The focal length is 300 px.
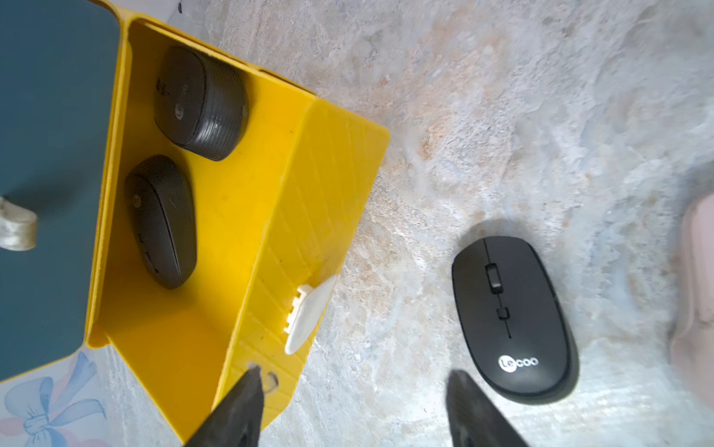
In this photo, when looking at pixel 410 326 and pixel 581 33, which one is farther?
pixel 410 326

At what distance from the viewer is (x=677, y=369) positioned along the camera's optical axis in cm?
16.1

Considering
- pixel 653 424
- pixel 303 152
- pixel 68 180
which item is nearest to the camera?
pixel 303 152

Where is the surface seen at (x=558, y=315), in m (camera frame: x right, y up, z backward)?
(0.114, -0.048, -0.170)

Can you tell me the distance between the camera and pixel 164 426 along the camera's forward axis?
467mm

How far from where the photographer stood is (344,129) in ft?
0.42

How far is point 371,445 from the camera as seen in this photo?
27.6 cm

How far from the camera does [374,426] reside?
27.3 cm

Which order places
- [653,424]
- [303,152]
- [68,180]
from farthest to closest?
1. [653,424]
2. [68,180]
3. [303,152]

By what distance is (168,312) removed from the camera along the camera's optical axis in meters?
0.24

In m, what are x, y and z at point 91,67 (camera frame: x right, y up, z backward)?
(-0.121, 0.066, -0.140)

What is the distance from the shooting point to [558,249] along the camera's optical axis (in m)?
0.19

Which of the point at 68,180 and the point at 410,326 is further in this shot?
the point at 410,326

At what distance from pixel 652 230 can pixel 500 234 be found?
0.255 feet

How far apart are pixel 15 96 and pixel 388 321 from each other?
244 mm

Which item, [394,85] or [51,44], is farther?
[394,85]

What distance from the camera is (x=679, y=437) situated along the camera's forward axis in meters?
0.17

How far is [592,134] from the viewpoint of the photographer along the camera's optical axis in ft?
0.56

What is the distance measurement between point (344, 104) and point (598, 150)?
184mm

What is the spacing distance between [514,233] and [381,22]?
180 millimetres

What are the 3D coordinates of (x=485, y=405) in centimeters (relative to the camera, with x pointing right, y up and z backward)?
(3.2, -4.2, -7.6)

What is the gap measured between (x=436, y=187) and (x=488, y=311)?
8.7 cm

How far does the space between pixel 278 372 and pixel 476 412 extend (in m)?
0.13
